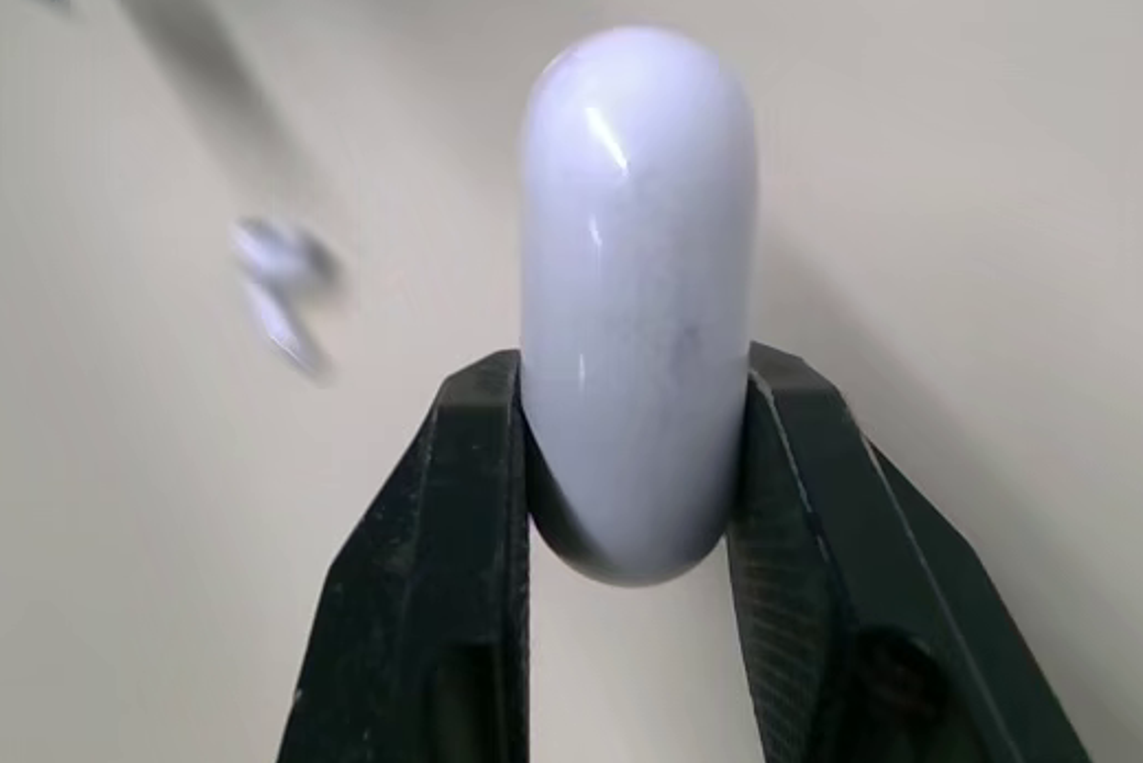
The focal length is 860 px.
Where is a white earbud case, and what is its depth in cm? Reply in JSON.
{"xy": [636, 262], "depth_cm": 7.1}
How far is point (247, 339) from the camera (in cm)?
18.8
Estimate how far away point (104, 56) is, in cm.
22.0
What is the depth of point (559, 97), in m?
0.07
